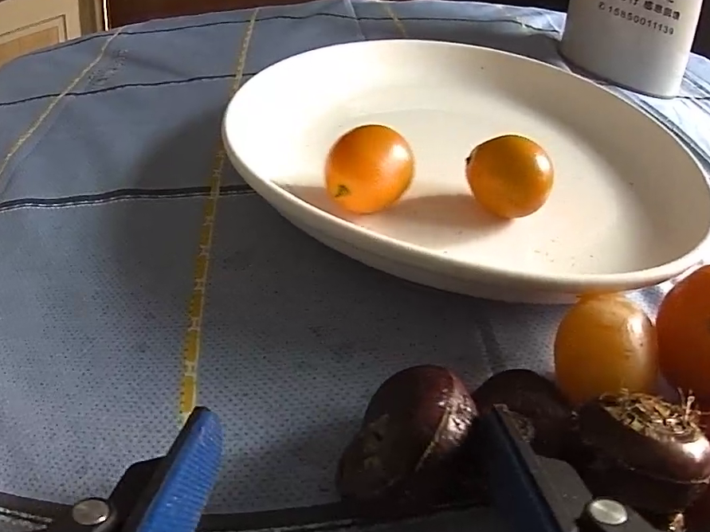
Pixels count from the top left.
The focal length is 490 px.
depth check: moving the white plate @ (626, 217) to the dark fruit @ (401, 465), does it go closer to the camera or farther from it? -> Closer
Using the dark fruit @ (401, 465) as the baseline, is the smaller orange fruit @ (507, 170) closer to the camera or farther from it? -> Farther
Measured from the dark fruit @ (401, 465), is the white plate @ (626, 217) up or down in the camera frame? -> Up
right or left: where does the smaller orange fruit @ (507, 170) have to go to get to the white plate @ (626, 217)? -> Right
Left or right: which way does the dark fruit @ (401, 465) travel to reach the white plate @ (626, 217) in this shot? -> Right
Would you say the dark fruit @ (401, 465) is wider than 4 cm? -> No
To get to the smaller orange fruit @ (507, 170), what vertical direction in the photo does the dark fruit @ (401, 465) need to move in? -> Up
